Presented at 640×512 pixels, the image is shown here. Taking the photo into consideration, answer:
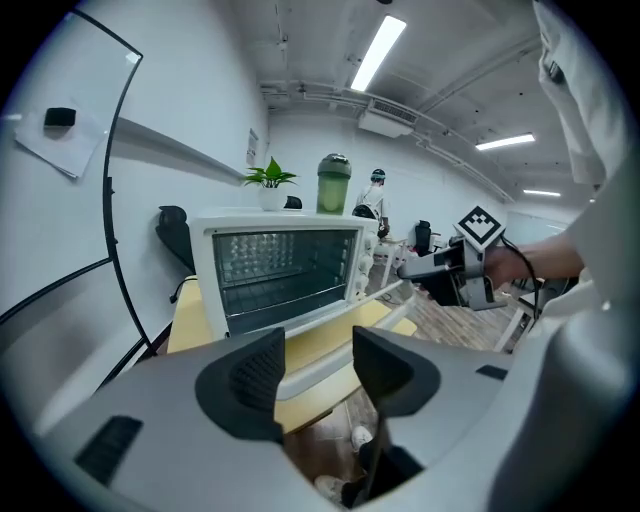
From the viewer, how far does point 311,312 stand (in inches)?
14.67

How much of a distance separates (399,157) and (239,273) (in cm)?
395.9

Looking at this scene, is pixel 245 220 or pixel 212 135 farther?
pixel 212 135

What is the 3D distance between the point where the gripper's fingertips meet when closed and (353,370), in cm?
24.0

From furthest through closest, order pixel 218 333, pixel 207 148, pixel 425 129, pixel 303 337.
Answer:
pixel 425 129 > pixel 207 148 > pixel 303 337 > pixel 218 333

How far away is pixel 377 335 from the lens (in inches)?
3.51

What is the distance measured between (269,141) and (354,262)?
3.510m

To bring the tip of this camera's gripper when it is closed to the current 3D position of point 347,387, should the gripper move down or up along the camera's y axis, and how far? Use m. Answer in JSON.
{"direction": "down", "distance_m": 0.192}

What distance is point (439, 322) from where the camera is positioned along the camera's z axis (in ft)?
4.541

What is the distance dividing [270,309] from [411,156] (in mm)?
4227

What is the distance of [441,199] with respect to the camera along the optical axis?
10.507 ft

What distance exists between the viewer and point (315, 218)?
0.911 ft

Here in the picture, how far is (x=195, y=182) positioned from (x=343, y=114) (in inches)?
126.53

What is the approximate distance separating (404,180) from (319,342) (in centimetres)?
390.3

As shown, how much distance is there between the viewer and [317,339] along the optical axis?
0.325 m

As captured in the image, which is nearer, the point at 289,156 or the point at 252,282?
the point at 252,282

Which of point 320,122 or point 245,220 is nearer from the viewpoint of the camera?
point 245,220

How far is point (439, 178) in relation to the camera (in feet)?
9.970

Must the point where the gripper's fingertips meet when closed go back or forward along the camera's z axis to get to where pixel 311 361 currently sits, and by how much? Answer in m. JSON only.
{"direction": "forward", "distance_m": 0.160}

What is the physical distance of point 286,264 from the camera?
557mm

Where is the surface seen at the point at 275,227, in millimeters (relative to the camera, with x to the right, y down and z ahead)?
(-71, -42, 242)

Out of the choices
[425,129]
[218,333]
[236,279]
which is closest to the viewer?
[218,333]

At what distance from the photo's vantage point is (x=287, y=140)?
2709 millimetres

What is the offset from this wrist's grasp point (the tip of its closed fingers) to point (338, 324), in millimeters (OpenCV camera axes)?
(45, 138, 268)

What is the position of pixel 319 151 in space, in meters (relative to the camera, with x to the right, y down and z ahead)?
(0.022, -2.139, 2.815)

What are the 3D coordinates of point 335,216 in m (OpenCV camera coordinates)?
(0.039, -0.084, 0.338)

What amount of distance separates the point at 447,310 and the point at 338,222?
2297 mm
